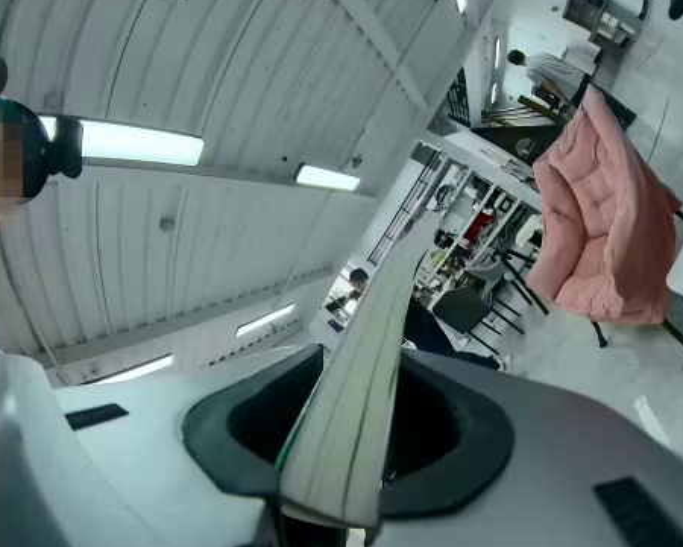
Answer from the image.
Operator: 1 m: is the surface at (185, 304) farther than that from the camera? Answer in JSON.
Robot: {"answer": true}
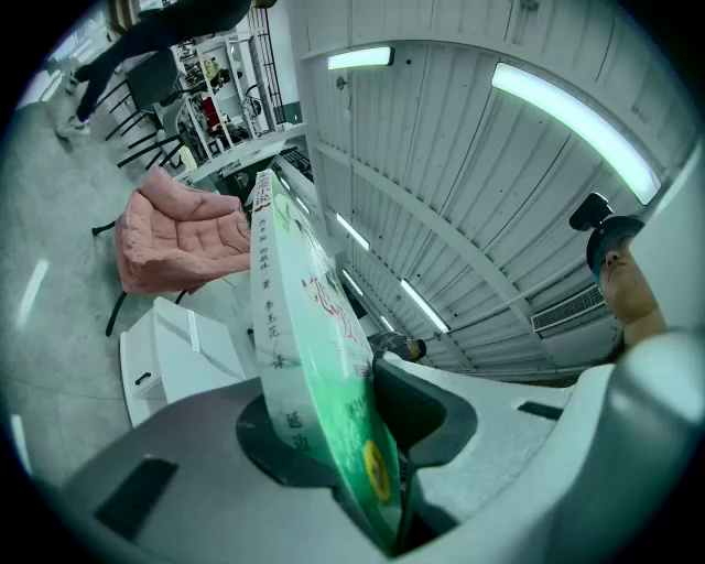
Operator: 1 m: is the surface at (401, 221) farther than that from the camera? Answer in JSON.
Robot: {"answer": true}
